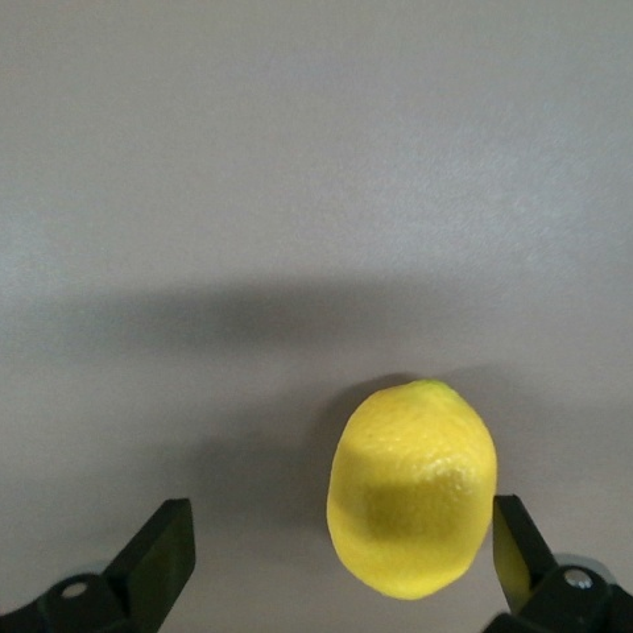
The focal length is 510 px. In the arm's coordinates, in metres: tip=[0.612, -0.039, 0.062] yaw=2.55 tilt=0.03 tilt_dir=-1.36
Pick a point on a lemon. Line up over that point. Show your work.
Lemon: at (413, 487)
Where the gripper would land: (346, 490)
Error right in the picture ≈ 0.022 m
Error up in the picture ≈ 0.003 m
Picture right, in the arm's axes = (cos(yaw), sin(yaw)) = (cos(2.55), sin(2.55)) = (-0.830, 0.558)
Picture up, in the arm's axes = (-sin(yaw), cos(yaw)) = (-0.558, -0.830)
Move = error right × picture right + error up × picture up = 0.022 × (-0.830, 0.558) + 0.003 × (-0.558, -0.830) = (-0.020, 0.010) m
Target = tip + move = (0.612, -0.039) + (-0.020, 0.010) = (0.592, -0.029) m
Length of the move = √((-0.020)² + 0.010²) = 0.022 m
Lined up already (within 0.02 m)? 0.022 ≥ 0.02, so no
